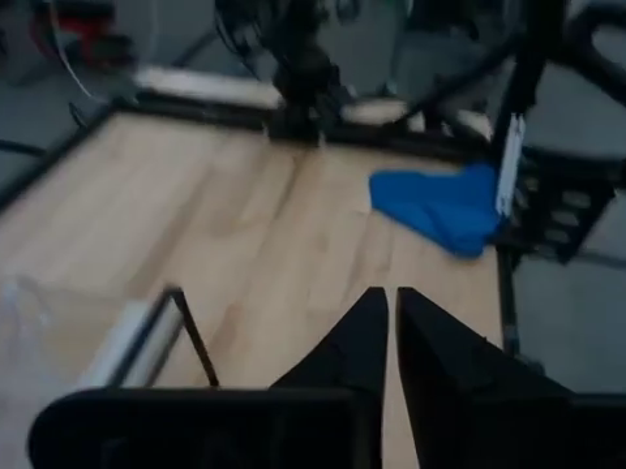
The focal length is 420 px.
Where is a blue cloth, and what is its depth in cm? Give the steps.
Location: (442, 203)
Opposite edges: (391, 216), (495, 209)
Size in pixels = sqrt((495 - 391)**2 + (216 - 209)**2) = 104 px
Actual size ~ 16.6 cm
Depth = focal length * actual size / size in pixels = 420 * 16.6 / 104 = 67.0 cm
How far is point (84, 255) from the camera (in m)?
0.554
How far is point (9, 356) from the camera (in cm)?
30.5
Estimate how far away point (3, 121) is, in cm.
238.8
